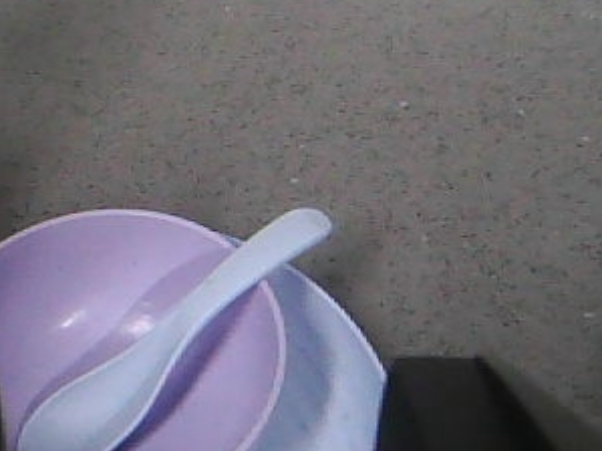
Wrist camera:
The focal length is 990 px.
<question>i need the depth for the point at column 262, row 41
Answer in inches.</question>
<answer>22.7</answer>
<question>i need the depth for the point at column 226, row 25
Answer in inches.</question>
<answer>23.1</answer>
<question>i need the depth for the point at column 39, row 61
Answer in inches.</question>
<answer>22.1</answer>
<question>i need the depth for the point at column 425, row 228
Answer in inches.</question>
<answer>19.0</answer>
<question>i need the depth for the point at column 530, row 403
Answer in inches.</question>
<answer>4.0</answer>
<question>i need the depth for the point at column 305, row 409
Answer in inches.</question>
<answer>15.7</answer>
